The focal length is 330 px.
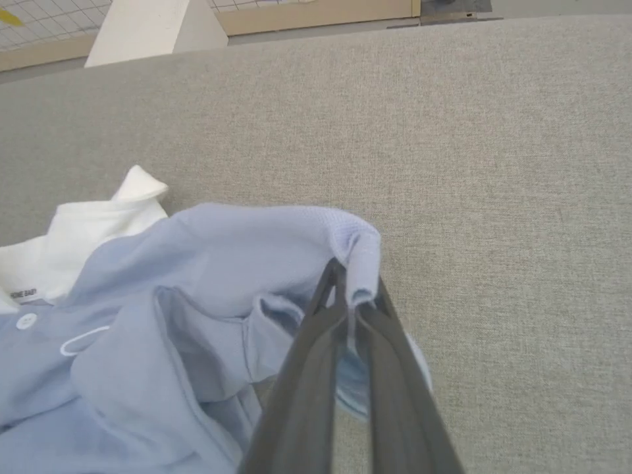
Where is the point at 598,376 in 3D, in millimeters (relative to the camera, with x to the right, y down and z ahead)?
(141, 70, 148)

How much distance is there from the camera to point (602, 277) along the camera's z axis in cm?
16.0

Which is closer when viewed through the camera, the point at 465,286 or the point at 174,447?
the point at 174,447

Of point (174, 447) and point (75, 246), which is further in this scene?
point (75, 246)

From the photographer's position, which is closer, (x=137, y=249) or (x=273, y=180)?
(x=137, y=249)

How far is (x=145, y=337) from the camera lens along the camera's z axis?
14.3 cm

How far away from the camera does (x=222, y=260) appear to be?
0.155 m

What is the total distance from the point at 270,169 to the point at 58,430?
191mm

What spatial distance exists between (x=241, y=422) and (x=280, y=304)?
0.067 metres

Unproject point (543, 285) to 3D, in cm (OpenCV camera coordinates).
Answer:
(12.3, 2.6, 16.5)

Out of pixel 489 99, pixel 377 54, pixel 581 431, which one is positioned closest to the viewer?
pixel 581 431

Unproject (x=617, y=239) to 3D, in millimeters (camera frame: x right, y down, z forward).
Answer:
(167, 1, 164)

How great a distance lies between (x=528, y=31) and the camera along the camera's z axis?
0.759 feet

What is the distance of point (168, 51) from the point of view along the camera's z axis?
2.130 feet

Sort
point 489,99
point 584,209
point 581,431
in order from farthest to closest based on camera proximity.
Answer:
point 489,99 > point 584,209 > point 581,431

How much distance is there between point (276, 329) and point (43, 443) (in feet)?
0.496

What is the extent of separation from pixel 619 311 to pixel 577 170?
0.274ft

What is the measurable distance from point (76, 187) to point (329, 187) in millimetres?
205

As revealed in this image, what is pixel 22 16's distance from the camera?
0.835 m

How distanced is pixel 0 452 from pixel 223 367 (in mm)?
142

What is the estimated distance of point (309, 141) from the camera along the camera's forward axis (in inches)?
9.06

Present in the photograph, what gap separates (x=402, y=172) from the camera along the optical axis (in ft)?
0.672

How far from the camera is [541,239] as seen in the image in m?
0.172
